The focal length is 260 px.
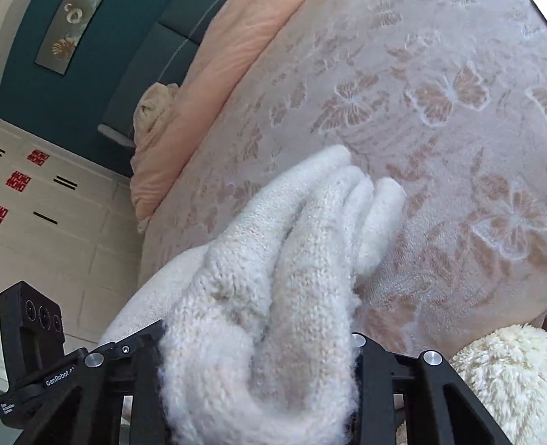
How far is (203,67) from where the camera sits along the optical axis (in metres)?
1.001

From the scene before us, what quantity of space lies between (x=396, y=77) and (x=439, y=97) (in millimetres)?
93

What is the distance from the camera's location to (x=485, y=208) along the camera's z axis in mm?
170

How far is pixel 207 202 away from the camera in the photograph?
0.681 meters

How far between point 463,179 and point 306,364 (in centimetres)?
22.4

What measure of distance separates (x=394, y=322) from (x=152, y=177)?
117.3 centimetres

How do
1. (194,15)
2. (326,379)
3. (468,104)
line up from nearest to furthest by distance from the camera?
1. (326,379)
2. (468,104)
3. (194,15)

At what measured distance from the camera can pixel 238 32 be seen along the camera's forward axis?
3.012 ft

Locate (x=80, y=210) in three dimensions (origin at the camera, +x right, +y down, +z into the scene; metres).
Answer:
(-1.461, -0.096, 1.609)

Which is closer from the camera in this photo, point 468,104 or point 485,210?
point 485,210

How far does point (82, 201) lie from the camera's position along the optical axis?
1.675m

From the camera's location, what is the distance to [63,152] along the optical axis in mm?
1791

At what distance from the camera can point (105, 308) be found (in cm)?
130.9

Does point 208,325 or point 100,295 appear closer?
point 208,325

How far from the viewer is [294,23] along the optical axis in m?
0.815

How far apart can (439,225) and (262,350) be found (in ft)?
0.655

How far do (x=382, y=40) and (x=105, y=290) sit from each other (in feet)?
5.902

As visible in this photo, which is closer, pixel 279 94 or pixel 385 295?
pixel 385 295

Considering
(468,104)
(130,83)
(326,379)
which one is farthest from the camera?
(130,83)

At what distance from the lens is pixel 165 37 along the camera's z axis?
138.5 cm

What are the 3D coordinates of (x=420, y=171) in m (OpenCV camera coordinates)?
(0.154, -0.054, 0.240)

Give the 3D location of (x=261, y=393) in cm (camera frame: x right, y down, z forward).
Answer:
(-0.3, 5.6, 7.4)

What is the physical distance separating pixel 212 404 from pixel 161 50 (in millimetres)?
2011
